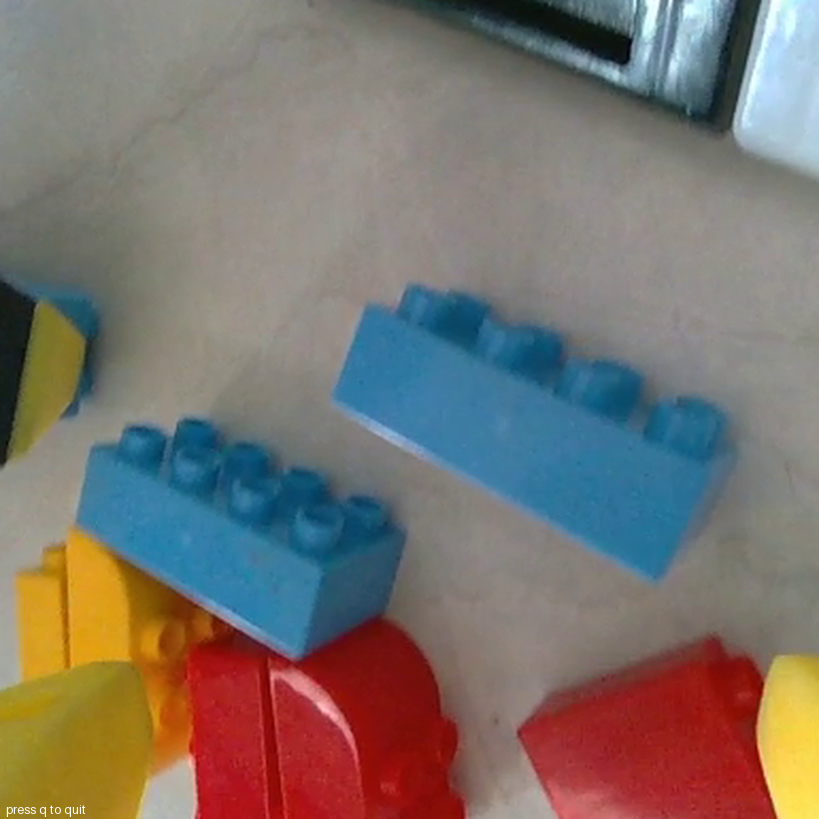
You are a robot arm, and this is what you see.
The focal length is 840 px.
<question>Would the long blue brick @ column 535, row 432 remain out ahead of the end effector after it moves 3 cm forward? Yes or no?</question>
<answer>Yes.</answer>
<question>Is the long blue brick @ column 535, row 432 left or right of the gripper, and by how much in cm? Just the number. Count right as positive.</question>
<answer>1.3</answer>
